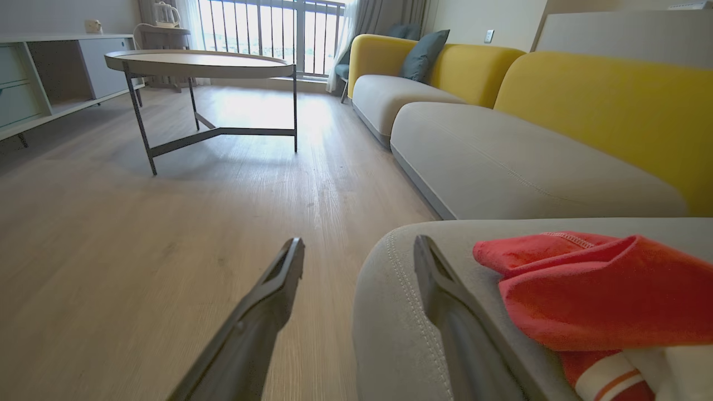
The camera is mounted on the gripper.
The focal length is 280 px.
**Question:** Which is farther away in this picture, point (x=500, y=180) or point (x=545, y=274)?
**Answer:** Of the two, point (x=500, y=180) and point (x=545, y=274), the farther is point (x=500, y=180).

**Question:** Tell me if point (x=167, y=52) is farther away than point (x=570, y=344). Write 1 for yes and 0 for no.
**Answer:** 1

**Question:** Verify: point (x=575, y=120) has smaller depth from the camera than point (x=204, y=152). Write 1 for yes and 0 for no.
**Answer:** 1

**Question:** How far into the scene is point (x=205, y=142), counting from the camera?
**Answer:** In camera coordinates, point (x=205, y=142) has a depth of 156.6 cm.

**Question:** So how far is point (x=167, y=52) from point (x=575, y=120)?
**Answer:** From point (x=167, y=52) to point (x=575, y=120) it is 187.5 cm.

